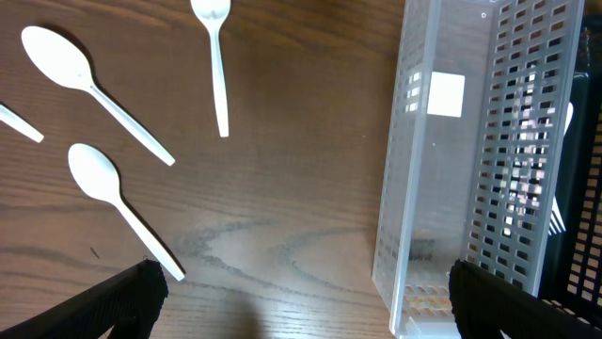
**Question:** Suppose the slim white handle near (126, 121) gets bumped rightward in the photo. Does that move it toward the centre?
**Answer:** yes

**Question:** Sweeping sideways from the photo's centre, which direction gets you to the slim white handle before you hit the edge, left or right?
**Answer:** left

